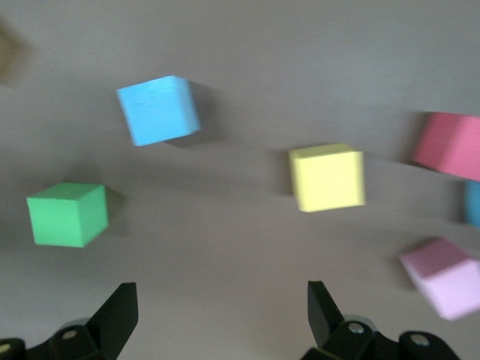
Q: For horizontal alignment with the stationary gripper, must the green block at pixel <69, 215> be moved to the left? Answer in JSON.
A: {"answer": false}
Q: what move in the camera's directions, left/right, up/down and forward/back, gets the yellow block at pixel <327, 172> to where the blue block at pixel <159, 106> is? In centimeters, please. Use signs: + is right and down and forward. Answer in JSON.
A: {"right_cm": -17.4, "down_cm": -6.7, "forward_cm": -0.5}
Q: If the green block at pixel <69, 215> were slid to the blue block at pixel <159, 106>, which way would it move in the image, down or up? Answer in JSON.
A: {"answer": "up"}
